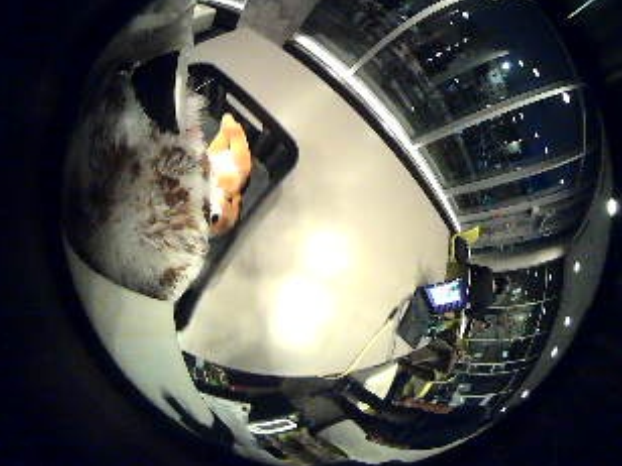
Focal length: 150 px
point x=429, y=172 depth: 1.683 m.
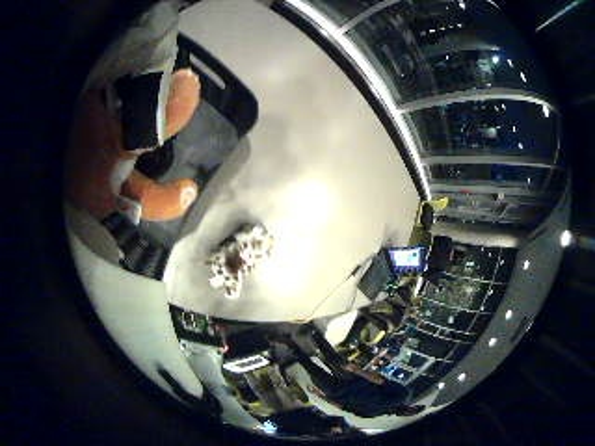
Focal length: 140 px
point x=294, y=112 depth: 0.358 m.
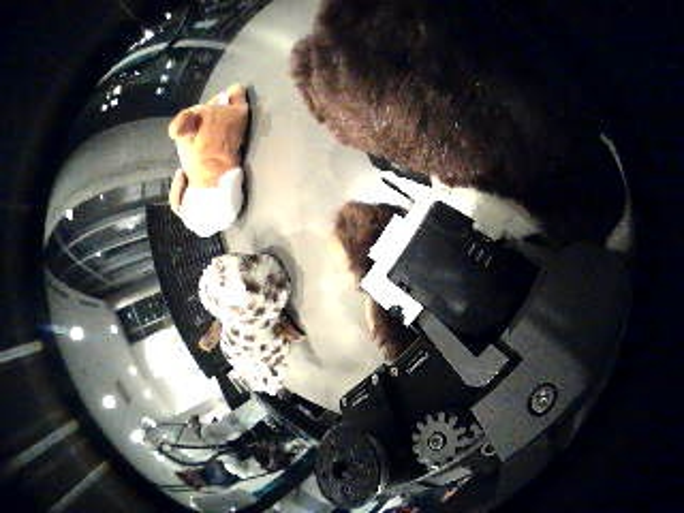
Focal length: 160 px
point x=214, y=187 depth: 0.148 m.
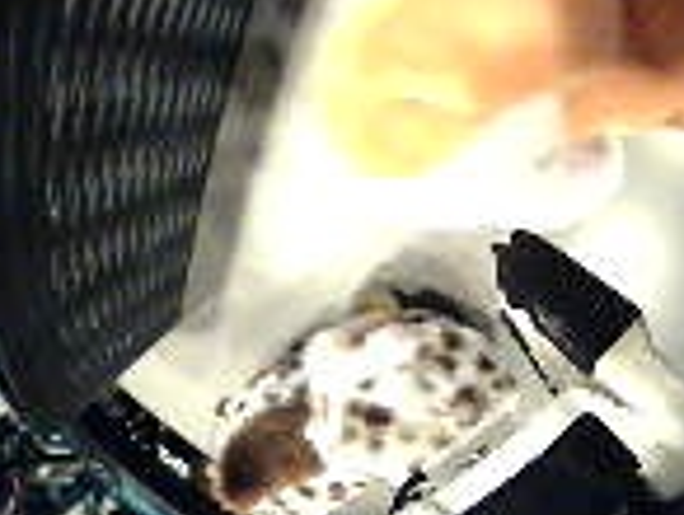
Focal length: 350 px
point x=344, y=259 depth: 0.190 m.
